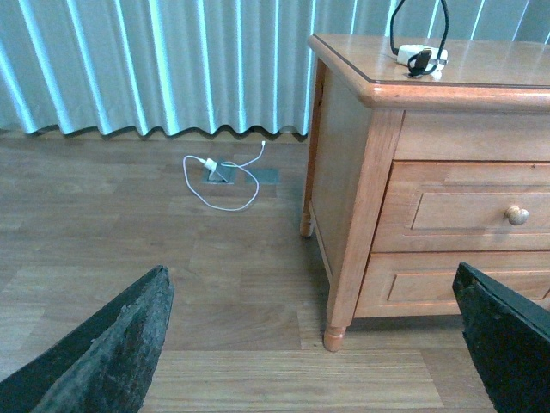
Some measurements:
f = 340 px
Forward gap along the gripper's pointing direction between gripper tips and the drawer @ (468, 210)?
327mm
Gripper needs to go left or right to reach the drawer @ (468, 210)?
right
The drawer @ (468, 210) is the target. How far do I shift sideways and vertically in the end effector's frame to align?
258mm right, then 163mm down
